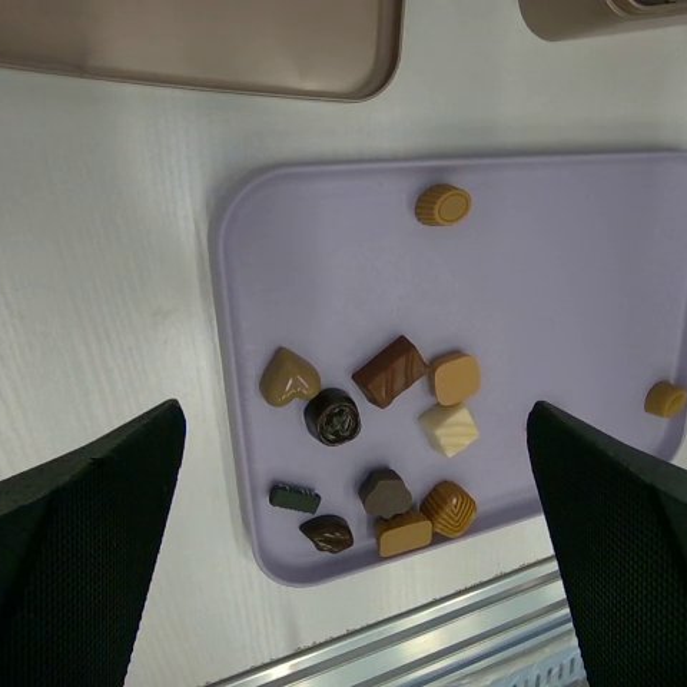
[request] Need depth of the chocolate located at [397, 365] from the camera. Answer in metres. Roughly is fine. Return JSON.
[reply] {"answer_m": 0.28}
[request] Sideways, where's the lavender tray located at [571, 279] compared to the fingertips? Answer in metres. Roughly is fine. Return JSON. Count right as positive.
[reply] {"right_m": 0.12}
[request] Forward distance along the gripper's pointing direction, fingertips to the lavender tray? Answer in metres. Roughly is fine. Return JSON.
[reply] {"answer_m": 0.16}
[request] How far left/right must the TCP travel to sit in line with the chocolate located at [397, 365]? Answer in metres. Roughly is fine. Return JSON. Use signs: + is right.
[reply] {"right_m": 0.02}
